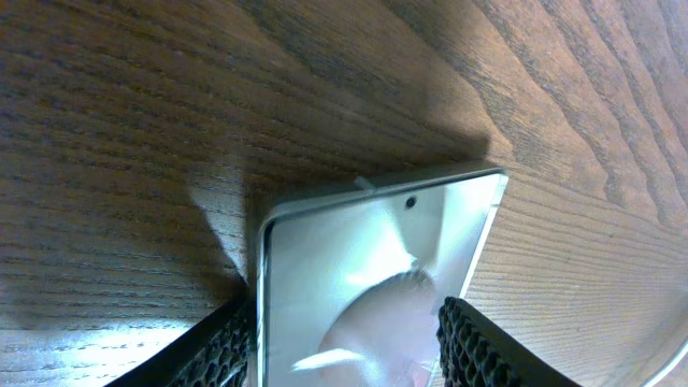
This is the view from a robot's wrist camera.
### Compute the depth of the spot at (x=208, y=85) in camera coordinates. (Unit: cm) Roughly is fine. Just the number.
7

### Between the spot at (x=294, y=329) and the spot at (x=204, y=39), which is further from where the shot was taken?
spot at (x=294, y=329)

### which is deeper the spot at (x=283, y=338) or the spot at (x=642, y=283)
spot at (x=642, y=283)

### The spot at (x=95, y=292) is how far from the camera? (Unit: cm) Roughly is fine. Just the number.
8

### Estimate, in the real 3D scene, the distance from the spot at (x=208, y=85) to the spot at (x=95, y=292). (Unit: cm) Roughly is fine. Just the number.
5

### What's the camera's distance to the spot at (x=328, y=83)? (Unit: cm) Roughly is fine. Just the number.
8

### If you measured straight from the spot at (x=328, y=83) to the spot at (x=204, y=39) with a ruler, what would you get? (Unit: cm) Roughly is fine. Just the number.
3

